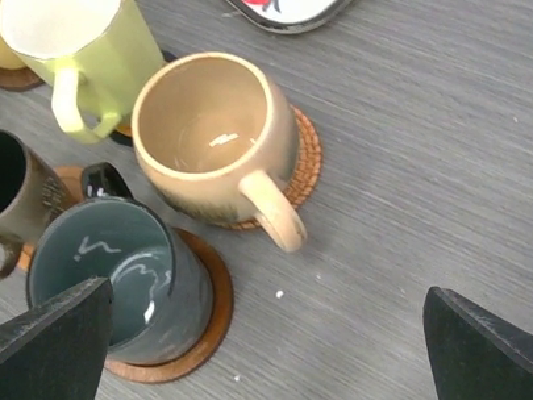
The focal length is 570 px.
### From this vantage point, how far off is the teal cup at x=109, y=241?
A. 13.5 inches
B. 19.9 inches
A.

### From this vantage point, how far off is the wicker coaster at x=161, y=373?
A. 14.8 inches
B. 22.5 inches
A.

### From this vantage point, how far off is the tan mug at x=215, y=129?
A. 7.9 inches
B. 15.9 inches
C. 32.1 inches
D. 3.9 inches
B.

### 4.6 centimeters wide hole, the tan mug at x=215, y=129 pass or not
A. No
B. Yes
A.

